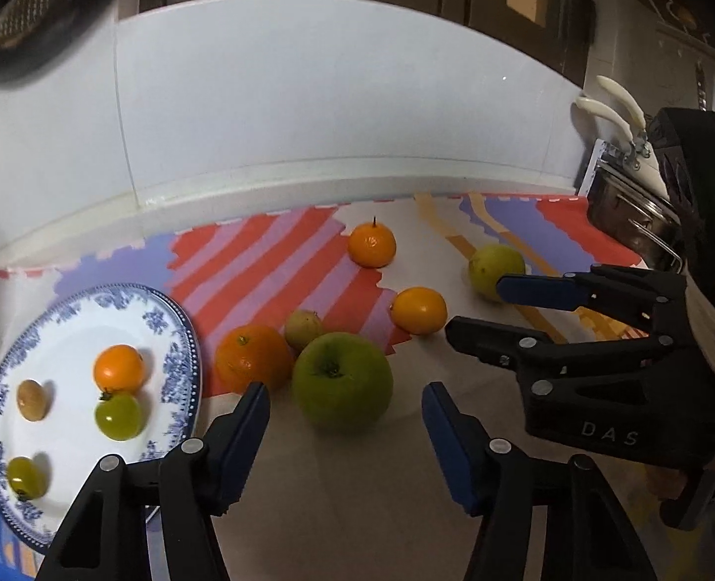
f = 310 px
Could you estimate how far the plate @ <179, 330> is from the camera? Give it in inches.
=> 6.8 inches
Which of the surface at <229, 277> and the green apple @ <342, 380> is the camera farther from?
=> the surface at <229, 277>
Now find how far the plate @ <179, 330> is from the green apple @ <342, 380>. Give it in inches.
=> 4.8 inches
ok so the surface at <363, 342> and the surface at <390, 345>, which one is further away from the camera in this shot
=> the surface at <390, 345>
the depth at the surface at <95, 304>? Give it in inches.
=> 7.2 inches
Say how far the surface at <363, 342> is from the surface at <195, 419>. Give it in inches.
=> 3.8 inches
